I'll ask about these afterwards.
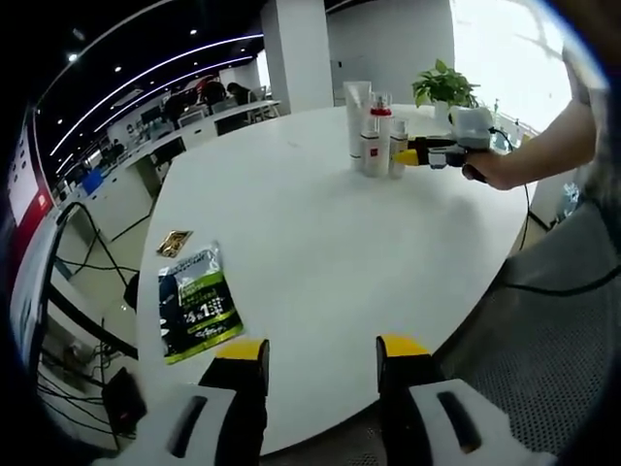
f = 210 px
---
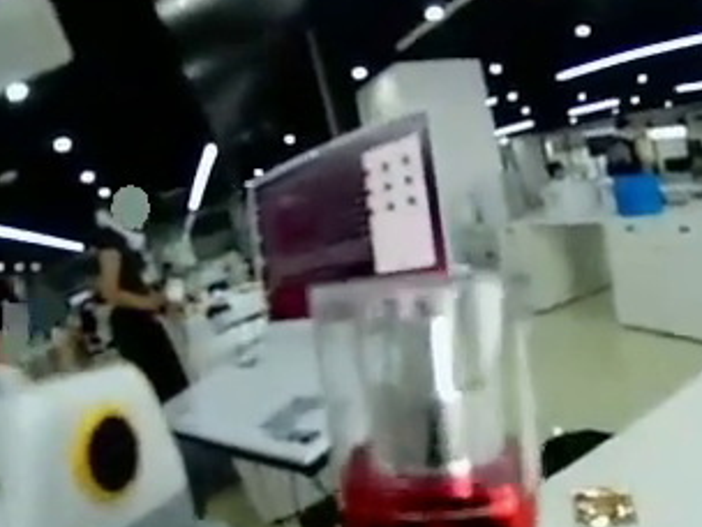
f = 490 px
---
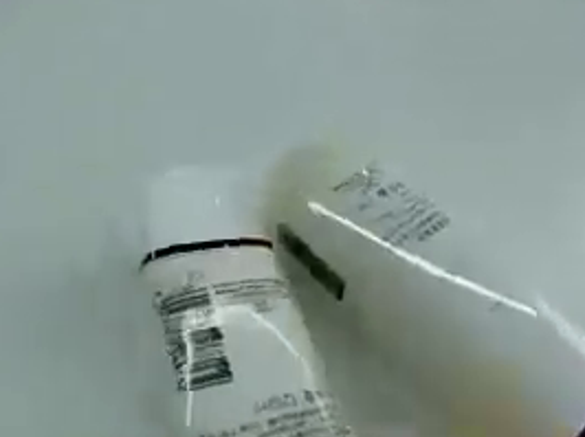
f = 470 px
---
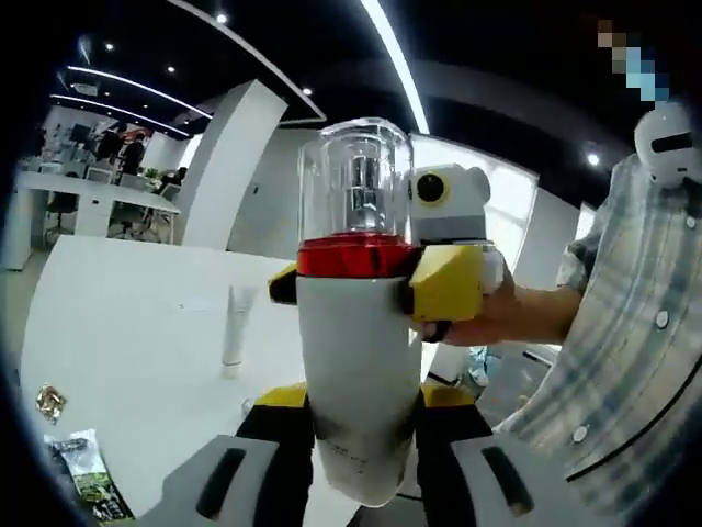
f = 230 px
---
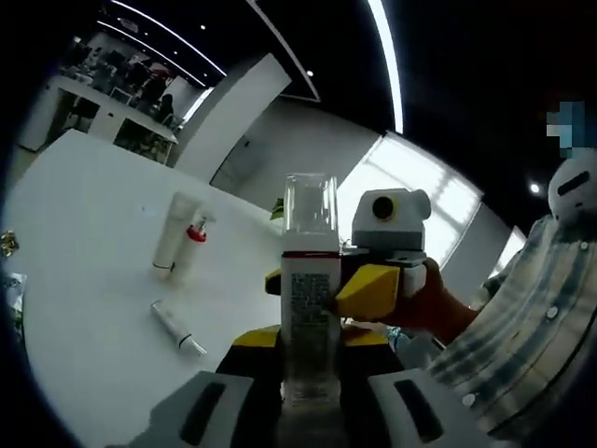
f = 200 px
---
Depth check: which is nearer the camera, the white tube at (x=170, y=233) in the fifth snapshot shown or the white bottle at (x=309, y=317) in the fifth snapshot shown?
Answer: the white bottle
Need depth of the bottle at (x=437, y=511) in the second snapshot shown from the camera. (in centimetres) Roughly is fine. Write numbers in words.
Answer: seven centimetres
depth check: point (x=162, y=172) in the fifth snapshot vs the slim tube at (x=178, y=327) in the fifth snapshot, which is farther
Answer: point (x=162, y=172) in the fifth snapshot
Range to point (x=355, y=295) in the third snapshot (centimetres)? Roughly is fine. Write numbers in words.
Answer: thirteen centimetres
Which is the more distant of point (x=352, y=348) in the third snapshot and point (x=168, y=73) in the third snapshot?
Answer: point (x=168, y=73) in the third snapshot
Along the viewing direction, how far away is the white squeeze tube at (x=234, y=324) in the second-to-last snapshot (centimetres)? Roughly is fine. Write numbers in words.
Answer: thirty-four centimetres
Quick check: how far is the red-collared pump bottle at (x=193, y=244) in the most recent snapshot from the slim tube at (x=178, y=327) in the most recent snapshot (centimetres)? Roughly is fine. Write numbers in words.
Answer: fifteen centimetres
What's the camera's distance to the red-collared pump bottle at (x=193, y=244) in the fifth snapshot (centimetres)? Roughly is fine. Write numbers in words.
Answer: thirty-two centimetres
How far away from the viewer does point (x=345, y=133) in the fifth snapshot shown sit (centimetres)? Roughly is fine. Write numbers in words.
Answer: two hundred seventy-five centimetres
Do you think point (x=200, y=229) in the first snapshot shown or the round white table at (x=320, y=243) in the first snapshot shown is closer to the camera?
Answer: the round white table at (x=320, y=243) in the first snapshot shown
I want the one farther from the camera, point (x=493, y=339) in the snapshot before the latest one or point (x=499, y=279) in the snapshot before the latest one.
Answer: point (x=493, y=339) in the snapshot before the latest one
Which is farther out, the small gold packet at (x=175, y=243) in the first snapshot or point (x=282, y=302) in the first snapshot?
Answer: the small gold packet at (x=175, y=243) in the first snapshot
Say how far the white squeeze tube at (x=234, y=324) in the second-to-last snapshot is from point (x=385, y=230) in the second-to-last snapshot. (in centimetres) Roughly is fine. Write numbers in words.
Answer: thirty-six centimetres
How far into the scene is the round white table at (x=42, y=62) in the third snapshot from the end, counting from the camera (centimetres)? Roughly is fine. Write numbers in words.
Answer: twenty-five centimetres
